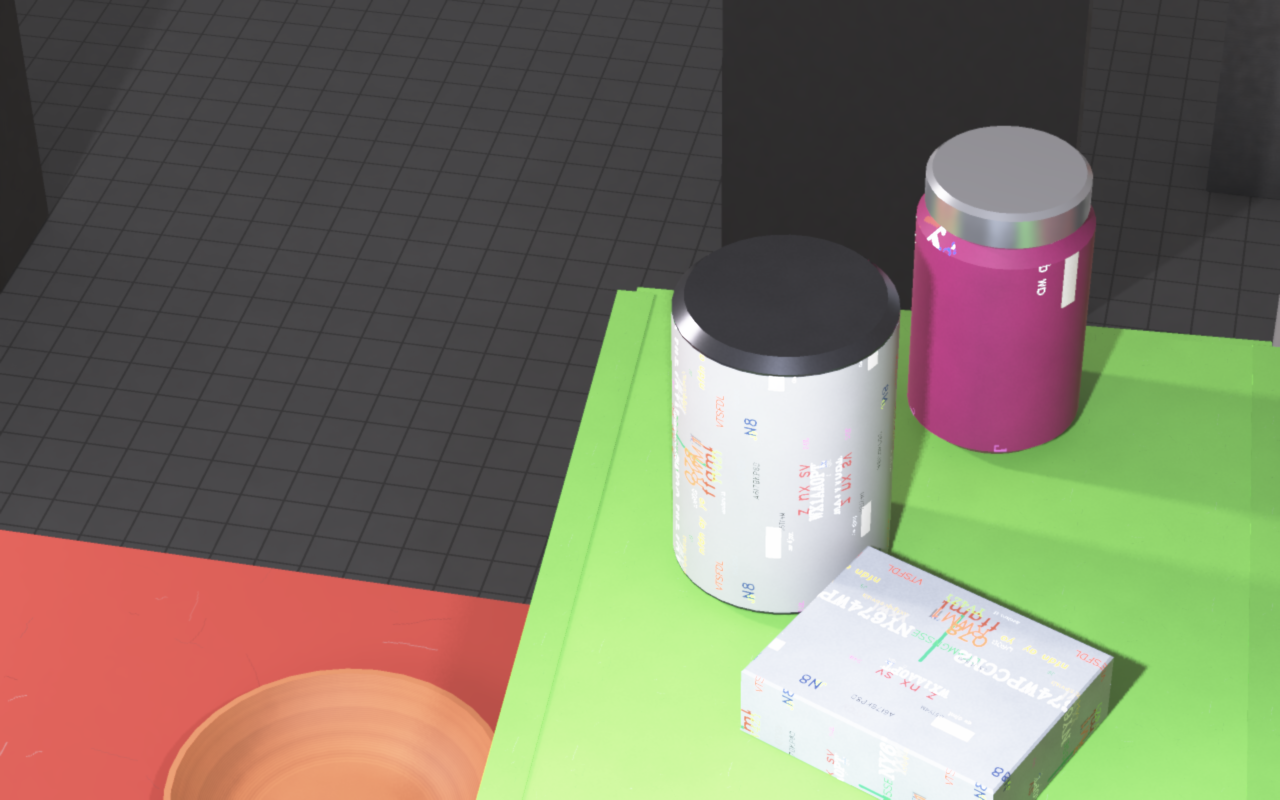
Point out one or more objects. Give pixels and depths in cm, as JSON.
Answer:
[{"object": "box", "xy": [924, 689], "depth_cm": 98.4}, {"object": "jar", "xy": [1001, 289], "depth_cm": 106.3}]

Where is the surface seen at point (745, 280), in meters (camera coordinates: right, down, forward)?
(0.034, -0.039, 1.015)

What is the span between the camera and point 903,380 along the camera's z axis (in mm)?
1150

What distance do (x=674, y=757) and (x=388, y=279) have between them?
2.11 meters

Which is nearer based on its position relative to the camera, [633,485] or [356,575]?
[633,485]

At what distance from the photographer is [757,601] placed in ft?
3.42

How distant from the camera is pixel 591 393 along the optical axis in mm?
1145

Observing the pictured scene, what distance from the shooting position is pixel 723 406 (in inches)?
39.30

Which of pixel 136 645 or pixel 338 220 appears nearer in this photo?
pixel 136 645

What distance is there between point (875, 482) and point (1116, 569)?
0.10 metres

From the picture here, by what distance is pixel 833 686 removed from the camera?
98.5 centimetres

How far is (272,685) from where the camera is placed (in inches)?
55.48

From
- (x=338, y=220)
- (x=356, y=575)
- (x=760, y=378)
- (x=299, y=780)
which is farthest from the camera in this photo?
(x=338, y=220)

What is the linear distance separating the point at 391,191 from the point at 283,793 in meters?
1.85

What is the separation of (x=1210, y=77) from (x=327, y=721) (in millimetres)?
2135

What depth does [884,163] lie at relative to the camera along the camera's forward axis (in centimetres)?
292.4

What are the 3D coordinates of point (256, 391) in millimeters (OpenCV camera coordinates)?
(-362, -8, 2949)

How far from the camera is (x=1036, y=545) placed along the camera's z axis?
3.536ft
